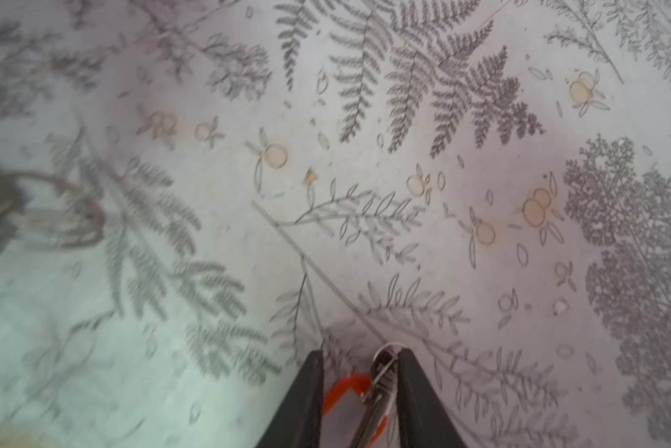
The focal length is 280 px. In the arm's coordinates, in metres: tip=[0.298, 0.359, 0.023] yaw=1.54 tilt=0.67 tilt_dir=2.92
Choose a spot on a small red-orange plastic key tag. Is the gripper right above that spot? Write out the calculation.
Small red-orange plastic key tag: pixel (346, 386)
Spot straight below the gripper: (353, 359)
Offset right in the picture ~ -0.003 m
Offset up in the picture ~ -0.009 m
Picture right, in the arm's axes = (cos(yaw), sin(yaw)) = (cos(1.54), sin(1.54)) = (0.031, 1.000)
Picture up, in the arm's axes = (-sin(yaw), cos(yaw)) = (-1.000, 0.031)
Move = offset right * picture right + offset up * picture up = -0.003 * (0.031, 1.000) + (-0.009) * (-1.000, 0.031) = (0.009, -0.003) m
New position = tip + move = (0.298, 0.359) + (0.009, -0.003) = (0.307, 0.356) m
Distance to move = sqrt(0.009**2 + (-0.003)**2) = 0.009 m
Lined up (within 0.02 m)? 0.009 < 0.02, so yes
